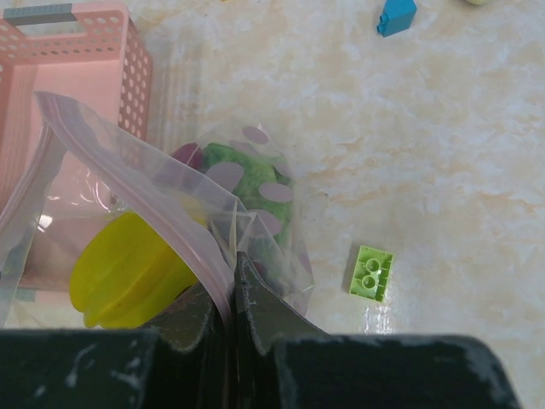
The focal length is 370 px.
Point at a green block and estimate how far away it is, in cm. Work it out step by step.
Location: (375, 260)
Endpoints: (365, 296), (378, 250)
Size in pixels = √((378 − 365)² + (296 − 250)²) = 48 px
True size ≈ 4.6 cm
Depth = focal length × true size ÷ size in pixels = 370 × 4.6 ÷ 48 = 35.5 cm
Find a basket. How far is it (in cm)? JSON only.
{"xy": [88, 66], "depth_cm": 45.4}
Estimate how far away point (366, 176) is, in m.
0.379
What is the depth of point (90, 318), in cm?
19.0
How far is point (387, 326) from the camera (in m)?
0.353
